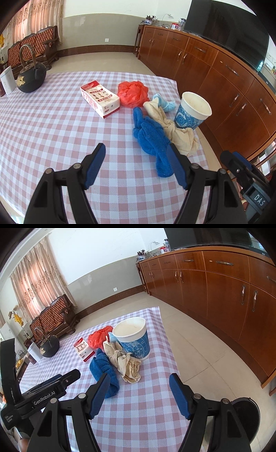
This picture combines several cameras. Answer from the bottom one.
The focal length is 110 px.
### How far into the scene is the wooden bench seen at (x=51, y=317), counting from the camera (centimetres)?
About 192.7 cm.

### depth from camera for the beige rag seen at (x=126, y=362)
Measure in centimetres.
Approximately 20.8 cm.

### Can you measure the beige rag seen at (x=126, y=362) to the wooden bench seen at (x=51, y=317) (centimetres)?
Approximately 287.3 cm.

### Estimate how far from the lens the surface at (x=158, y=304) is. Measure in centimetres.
About 156.2 cm.

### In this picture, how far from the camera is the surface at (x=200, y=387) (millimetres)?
Depth: 544 mm.

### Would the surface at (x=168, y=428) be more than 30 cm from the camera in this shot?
no

